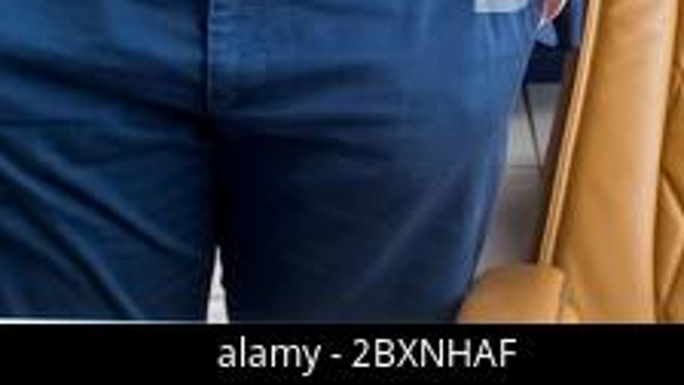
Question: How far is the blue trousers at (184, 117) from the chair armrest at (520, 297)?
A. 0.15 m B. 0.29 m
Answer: B.

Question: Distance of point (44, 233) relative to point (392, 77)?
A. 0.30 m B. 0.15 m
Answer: A.

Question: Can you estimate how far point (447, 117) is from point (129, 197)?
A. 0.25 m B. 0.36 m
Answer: A.

